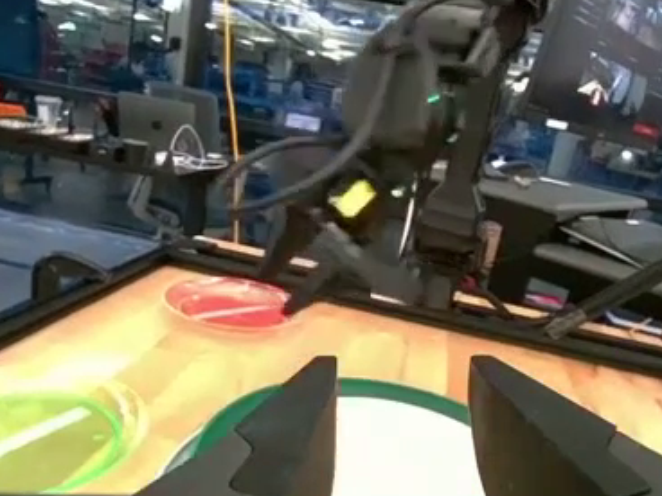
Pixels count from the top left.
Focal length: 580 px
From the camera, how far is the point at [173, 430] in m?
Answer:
0.408 m from the camera.
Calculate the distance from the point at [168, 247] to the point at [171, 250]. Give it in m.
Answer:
0.015 m
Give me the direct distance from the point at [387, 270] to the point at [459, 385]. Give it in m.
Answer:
It's about 0.192 m.
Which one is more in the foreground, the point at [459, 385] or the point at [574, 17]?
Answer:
The point at [459, 385] is nearer the lens.
